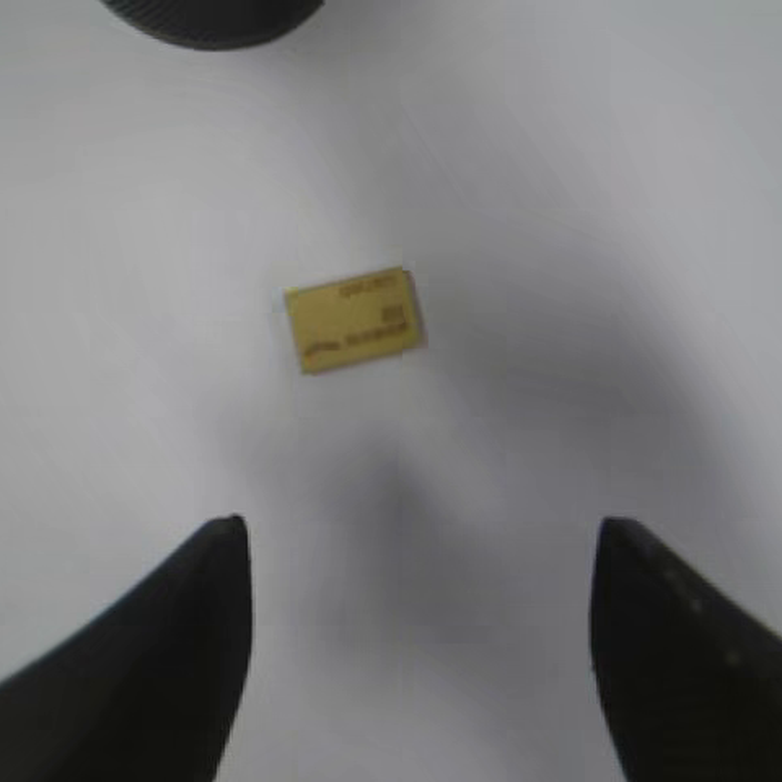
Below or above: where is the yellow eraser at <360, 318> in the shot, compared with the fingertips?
In the shot, the yellow eraser at <360, 318> is above the fingertips.
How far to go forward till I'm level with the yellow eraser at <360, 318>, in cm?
About 10.1 cm, forward only.
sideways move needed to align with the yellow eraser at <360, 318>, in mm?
Around 14 mm left.
